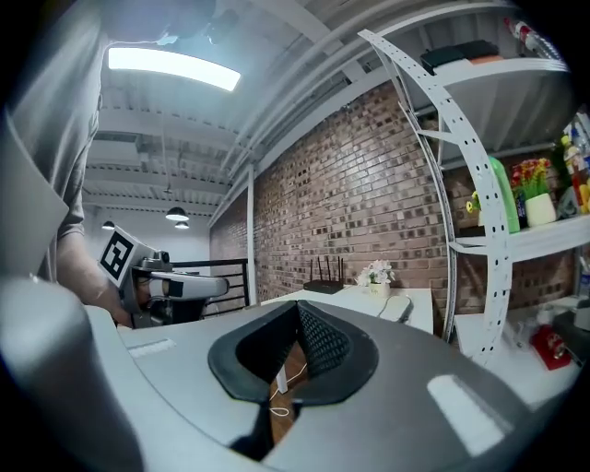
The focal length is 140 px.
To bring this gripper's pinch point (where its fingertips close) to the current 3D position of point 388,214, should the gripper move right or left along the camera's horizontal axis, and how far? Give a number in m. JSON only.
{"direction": "right", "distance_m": 0.620}

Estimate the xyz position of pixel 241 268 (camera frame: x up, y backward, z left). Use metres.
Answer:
(-0.605, -2.076, 0.855)

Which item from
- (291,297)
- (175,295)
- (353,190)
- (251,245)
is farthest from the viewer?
(251,245)

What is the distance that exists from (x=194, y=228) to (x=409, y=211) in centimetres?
556.5

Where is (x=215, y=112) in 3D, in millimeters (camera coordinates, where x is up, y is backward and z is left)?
(1665, -1458, 1131)

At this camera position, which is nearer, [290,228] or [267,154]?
[290,228]

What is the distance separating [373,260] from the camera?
2.859 feet

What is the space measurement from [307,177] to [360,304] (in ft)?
4.063

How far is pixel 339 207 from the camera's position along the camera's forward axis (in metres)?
1.106

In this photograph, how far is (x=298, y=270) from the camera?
143.3 centimetres

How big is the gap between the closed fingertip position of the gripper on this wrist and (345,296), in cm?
80.5

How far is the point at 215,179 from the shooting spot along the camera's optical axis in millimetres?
3302

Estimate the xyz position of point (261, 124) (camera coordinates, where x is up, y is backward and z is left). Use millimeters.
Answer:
(1365, -1523, 438)

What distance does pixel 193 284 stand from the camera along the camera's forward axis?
145 mm

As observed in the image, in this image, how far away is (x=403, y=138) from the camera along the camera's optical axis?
2.332ft

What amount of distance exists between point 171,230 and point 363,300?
553.1cm

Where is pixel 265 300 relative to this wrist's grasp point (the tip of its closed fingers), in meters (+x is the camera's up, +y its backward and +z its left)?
(-0.979, -1.806, 0.426)

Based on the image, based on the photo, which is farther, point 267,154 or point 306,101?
point 267,154

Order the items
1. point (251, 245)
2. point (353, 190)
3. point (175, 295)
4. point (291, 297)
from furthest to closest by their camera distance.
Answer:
point (251, 245) > point (353, 190) > point (291, 297) > point (175, 295)

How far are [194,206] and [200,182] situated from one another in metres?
1.537

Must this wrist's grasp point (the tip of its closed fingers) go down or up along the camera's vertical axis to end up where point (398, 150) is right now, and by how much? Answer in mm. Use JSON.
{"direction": "up", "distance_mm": 598}

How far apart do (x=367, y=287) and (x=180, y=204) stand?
5563mm

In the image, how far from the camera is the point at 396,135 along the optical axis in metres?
0.742

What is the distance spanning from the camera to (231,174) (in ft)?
8.229

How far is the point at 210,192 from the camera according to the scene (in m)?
3.369

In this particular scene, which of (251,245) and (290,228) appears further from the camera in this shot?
(251,245)

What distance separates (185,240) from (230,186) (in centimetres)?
249.8
